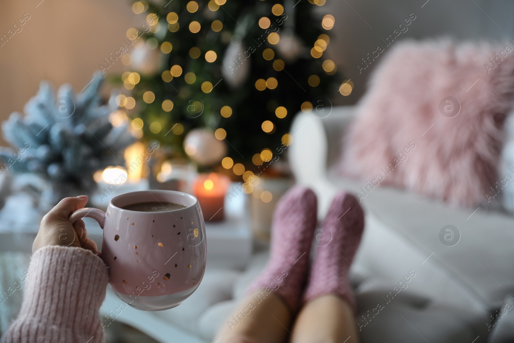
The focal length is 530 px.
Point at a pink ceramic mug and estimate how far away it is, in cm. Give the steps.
Position in the image: (151, 248)
Edges: (119, 194), (182, 300)
Span in pixels = √((182 − 119)² + (300 − 194)²) = 123 px
Physical span ≈ 10.7 cm
Distance = focal length × physical span / span in pixels = 530 × 10.7 / 123 = 46.1 cm
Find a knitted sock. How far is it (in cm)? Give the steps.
Position in the image: (289, 247)
Edges: (279, 296), (302, 187)
Span in pixels = √((302 − 279)² + (296 − 187)²) = 111 px
Physical span ≈ 20.5 cm
Distance = focal length × physical span / span in pixels = 530 × 20.5 / 111 = 97.9 cm
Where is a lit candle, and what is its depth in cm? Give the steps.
Position in the image: (211, 195)
Edges: (210, 173), (213, 221)
Span in pixels = √((213 − 210)² + (221 − 173)²) = 48 px
Physical span ≈ 10.0 cm
Distance = focal length × physical span / span in pixels = 530 × 10.0 / 48 = 110.4 cm
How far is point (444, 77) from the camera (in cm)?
109.7
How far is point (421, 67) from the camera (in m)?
1.17
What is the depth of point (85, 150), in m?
0.80
